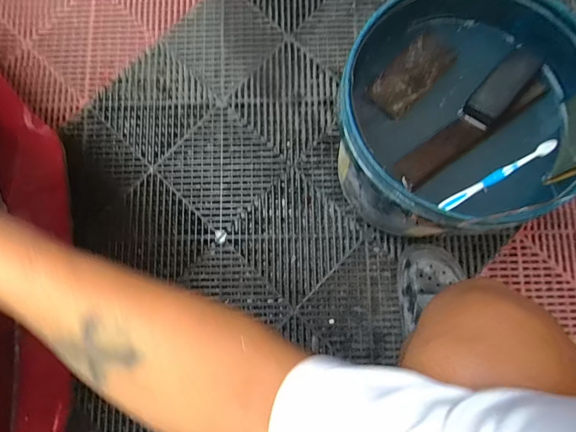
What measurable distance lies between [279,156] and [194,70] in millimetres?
267

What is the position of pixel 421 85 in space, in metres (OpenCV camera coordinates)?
(0.183, -0.179, 0.532)

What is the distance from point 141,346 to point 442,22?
1.783 feet

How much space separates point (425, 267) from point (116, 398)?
0.545 metres

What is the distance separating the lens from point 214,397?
10.36 inches

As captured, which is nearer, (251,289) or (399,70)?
(399,70)

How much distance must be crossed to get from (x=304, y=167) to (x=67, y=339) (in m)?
0.582

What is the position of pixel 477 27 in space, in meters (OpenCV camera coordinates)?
(0.258, -0.256, 0.528)

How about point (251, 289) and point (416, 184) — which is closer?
point (416, 184)

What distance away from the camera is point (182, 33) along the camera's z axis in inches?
33.32

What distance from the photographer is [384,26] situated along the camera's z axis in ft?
1.707

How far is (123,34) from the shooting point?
0.855 metres

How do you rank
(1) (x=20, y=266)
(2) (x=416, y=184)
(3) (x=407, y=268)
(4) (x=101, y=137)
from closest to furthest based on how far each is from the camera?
1. (1) (x=20, y=266)
2. (2) (x=416, y=184)
3. (3) (x=407, y=268)
4. (4) (x=101, y=137)

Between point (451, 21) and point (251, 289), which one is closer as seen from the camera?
point (451, 21)

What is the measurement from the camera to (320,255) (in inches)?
29.62

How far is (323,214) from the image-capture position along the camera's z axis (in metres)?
0.767

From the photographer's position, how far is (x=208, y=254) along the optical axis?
2.473ft

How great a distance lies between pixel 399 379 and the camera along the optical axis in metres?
0.244

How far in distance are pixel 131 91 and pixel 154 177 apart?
202 millimetres

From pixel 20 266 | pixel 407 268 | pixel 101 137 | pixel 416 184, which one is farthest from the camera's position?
pixel 101 137

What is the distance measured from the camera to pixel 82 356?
26.8 centimetres

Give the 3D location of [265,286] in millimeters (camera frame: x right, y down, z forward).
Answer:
(-43, 135, 744)

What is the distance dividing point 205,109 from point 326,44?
303 mm
